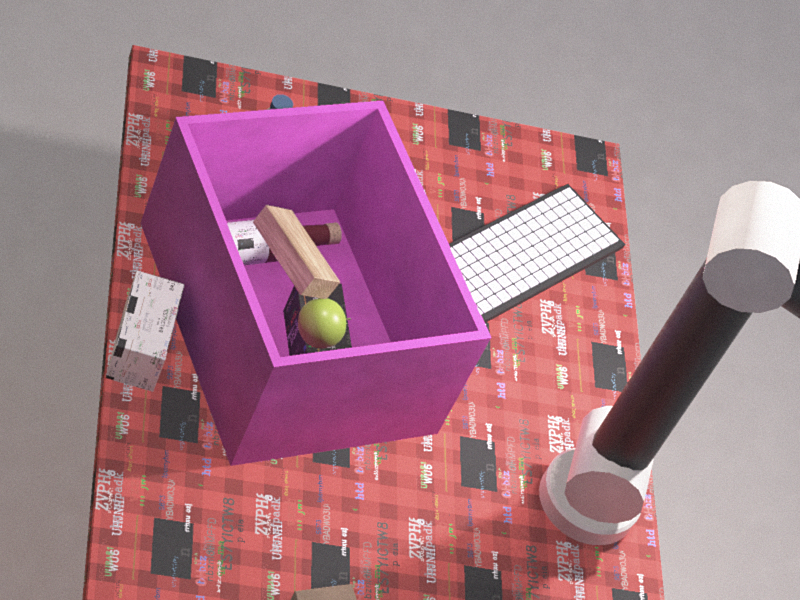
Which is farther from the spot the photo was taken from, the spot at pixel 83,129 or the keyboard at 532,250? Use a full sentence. Comparing how far the spot at pixel 83,129 and the keyboard at 532,250 are from the camera, the farther is the spot at pixel 83,129.
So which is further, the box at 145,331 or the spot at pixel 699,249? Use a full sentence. Depth comparison of the box at 145,331 and the spot at pixel 699,249: the farther is the spot at pixel 699,249.
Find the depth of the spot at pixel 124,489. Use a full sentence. Seen from the camera, the spot at pixel 124,489 lies at a depth of 2.8 m.
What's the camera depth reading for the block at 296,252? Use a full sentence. Seen from the camera, the block at 296,252 lies at a depth of 2.9 m.
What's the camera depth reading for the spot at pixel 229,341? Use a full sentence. The distance between the lens and the spot at pixel 229,341 is 2.9 m.
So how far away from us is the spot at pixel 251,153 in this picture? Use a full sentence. In this image, the depth of the spot at pixel 251,153 is roughly 3.0 m.
